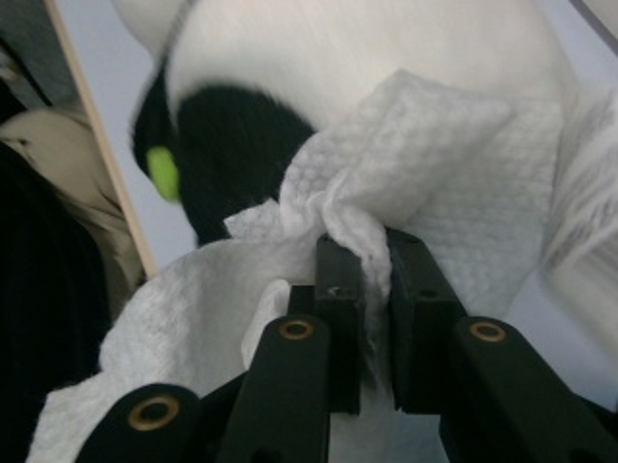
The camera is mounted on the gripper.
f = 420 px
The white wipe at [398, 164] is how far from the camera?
10 cm

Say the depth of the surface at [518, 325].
20 cm

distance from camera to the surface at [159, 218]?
25 cm

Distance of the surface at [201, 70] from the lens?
13 cm

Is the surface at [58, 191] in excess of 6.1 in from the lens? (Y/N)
Y

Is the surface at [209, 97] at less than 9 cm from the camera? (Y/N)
N

